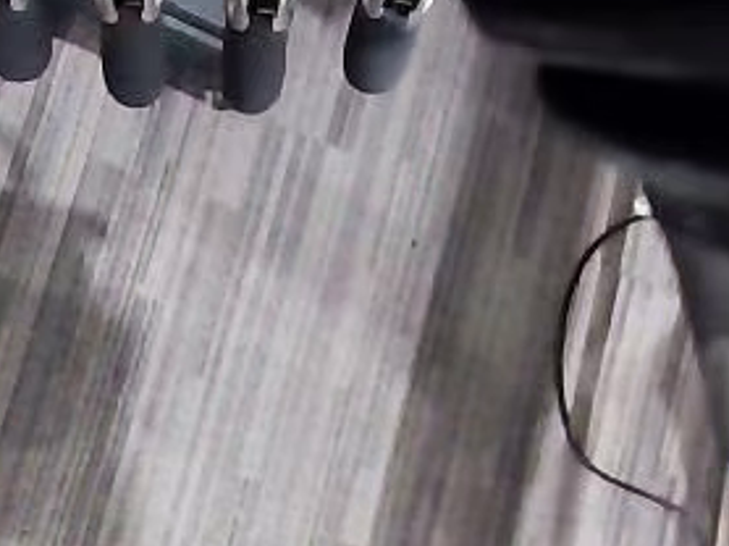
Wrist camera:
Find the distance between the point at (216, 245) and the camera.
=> 70.7 centimetres
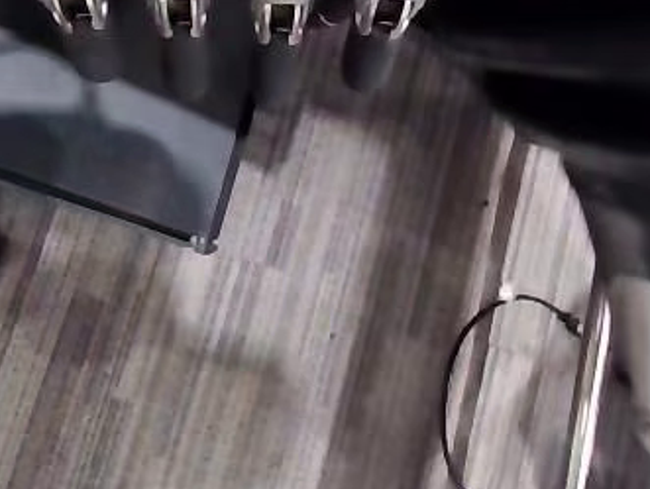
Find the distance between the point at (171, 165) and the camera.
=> 52.8 centimetres
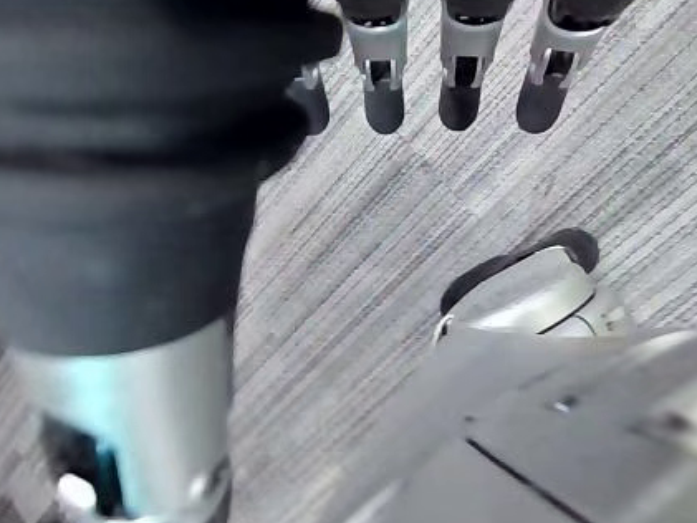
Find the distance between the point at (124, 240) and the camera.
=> 5.8 centimetres
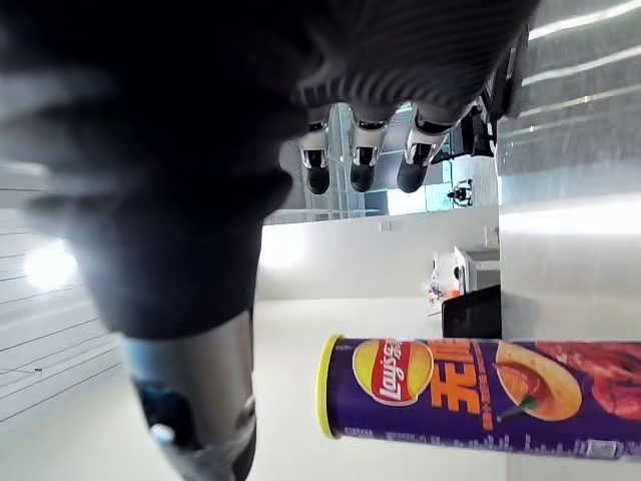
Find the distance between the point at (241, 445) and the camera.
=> 7.6 centimetres
